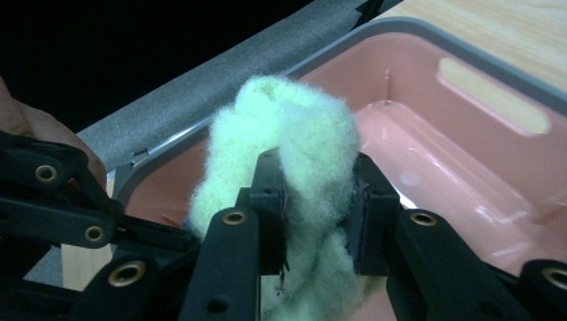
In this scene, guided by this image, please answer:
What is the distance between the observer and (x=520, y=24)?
0.303 metres

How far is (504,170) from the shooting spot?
21.8 cm

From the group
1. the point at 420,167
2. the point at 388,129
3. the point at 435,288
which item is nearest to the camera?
the point at 435,288

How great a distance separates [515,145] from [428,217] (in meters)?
0.180

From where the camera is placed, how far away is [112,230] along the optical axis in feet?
0.267

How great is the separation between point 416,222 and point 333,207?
0.024 metres

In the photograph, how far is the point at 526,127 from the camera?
189 mm

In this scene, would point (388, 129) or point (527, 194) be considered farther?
point (388, 129)

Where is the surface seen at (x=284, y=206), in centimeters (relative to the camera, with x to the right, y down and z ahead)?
(0.0, 1.3, 7.9)

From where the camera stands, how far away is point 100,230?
80 mm

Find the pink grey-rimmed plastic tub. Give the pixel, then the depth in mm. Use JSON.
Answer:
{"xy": [468, 166], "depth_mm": 237}

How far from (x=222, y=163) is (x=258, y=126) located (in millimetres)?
16

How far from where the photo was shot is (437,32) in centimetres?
20.9

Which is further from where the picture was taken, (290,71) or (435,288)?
(290,71)

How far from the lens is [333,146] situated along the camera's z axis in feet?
0.270

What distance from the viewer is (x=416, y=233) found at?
6.3 cm

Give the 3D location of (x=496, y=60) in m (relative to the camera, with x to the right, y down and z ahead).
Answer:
(0.136, -0.063, 0.184)

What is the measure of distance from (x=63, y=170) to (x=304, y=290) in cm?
7.2
